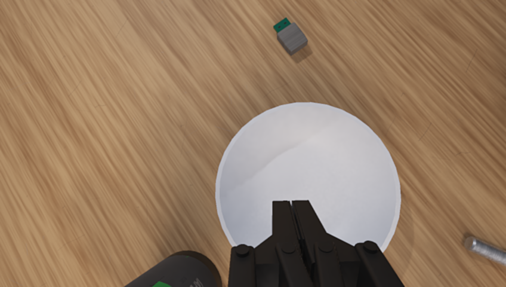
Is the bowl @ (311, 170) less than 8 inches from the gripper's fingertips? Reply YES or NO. YES.
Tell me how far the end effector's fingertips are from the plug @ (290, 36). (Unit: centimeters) 16.4
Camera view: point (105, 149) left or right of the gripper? left
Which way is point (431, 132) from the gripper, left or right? right
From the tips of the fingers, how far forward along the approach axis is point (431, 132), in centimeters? 9.9
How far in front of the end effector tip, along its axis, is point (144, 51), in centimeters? 16.5
